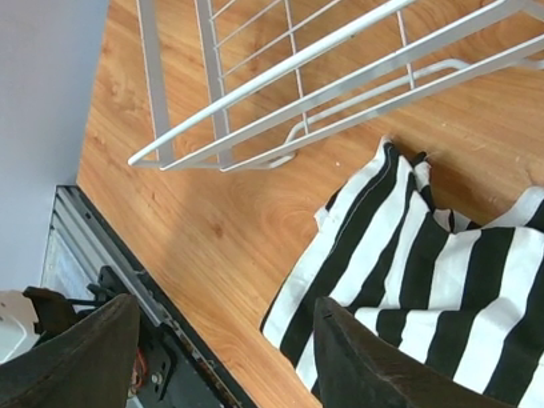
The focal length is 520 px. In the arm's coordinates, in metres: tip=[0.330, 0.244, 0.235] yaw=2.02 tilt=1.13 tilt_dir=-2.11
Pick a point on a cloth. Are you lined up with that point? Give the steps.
Cloth: pixel (542, 308)
Spot straight below the gripper: (521, 273)
Gap right in the image ≈ 0.011 m
Gap up in the image ≈ -0.018 m
Image right, in the arm's axes = (cos(yaw), sin(yaw)) = (cos(2.02), sin(2.02)) = (-0.434, 0.901)
Image up, in the arm's axes = (-sin(yaw), cos(yaw)) = (-0.901, -0.434)
Move = gap right × image right + gap up × image up = 0.011 × (-0.434, 0.901) + (-0.018) × (-0.901, -0.434) = (0.011, 0.018) m
Target = tip + move = (0.330, 0.244) + (0.011, 0.018) = (0.341, 0.262) m
Length of the move = √(0.011² + 0.018²) = 0.021 m
Lined up (within 0.02 m)? 0.021 ≥ 0.02, so no
